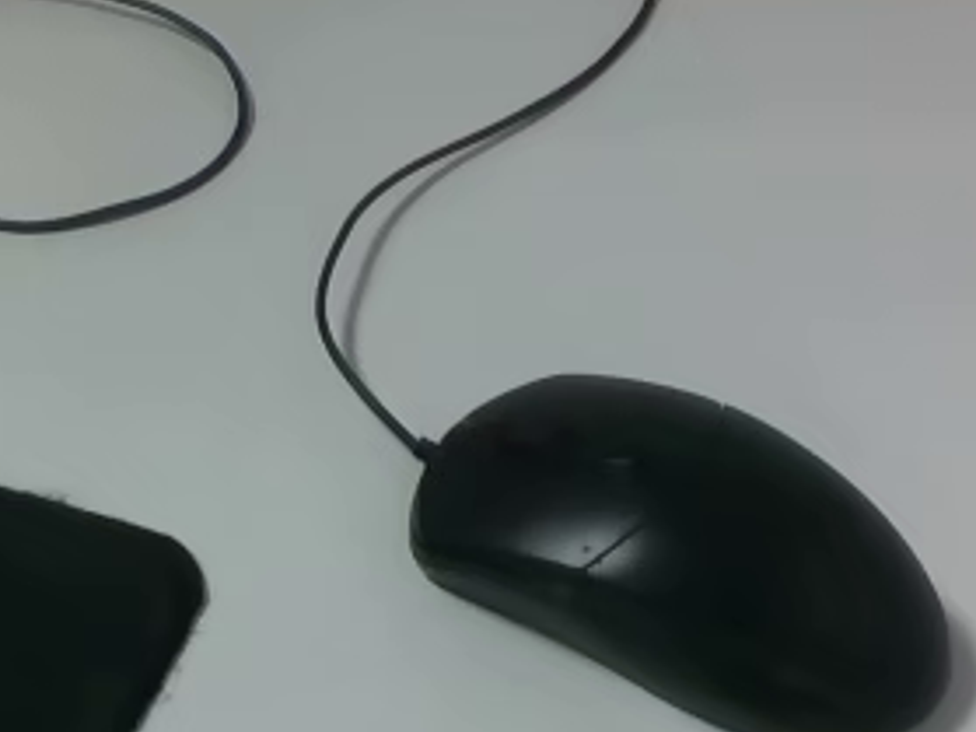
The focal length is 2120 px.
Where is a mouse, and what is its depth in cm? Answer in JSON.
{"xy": [627, 516], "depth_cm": 42.1}
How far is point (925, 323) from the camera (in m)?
0.490
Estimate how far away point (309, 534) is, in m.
0.467
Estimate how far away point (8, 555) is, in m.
0.470
